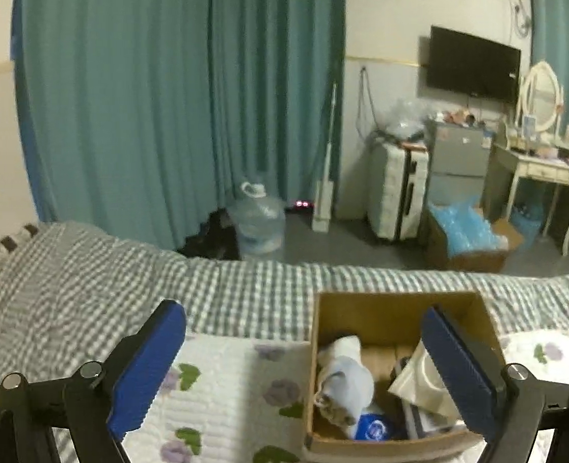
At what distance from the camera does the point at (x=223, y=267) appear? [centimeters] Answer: approximately 60.5 centimeters
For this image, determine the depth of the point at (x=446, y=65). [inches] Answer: approximately 65.5 inches
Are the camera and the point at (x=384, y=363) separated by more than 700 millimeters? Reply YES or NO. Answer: NO
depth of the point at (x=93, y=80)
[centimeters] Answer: approximately 92.2 centimeters
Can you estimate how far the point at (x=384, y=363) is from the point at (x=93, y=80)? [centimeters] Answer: approximately 125.3 centimeters
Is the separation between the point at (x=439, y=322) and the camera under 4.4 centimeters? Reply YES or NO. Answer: NO
